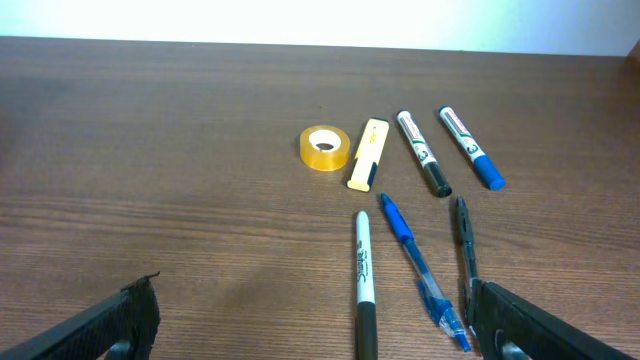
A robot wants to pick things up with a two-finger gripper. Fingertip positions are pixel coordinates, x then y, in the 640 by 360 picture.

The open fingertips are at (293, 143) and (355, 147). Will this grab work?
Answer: Yes

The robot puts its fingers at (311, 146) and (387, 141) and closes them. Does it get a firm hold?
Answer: No

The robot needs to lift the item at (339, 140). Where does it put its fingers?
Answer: [[290, 149], [357, 152]]

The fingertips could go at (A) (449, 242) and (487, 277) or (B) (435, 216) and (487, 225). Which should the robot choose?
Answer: B

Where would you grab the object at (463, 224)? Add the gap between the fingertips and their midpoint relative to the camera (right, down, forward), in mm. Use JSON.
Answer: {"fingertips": [[444, 234], [483, 240]], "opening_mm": 33, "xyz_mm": [127, 50, 279]}

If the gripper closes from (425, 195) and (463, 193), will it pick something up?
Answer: No

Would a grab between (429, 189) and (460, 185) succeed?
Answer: No

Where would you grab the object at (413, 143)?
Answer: [[402, 152], [433, 150]]

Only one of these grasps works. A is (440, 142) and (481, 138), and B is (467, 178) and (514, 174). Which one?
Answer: A

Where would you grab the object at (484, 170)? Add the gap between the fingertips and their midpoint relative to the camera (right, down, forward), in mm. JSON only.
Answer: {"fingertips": [[442, 146], [482, 141]], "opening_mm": 52, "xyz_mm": [168, -41, 373]}

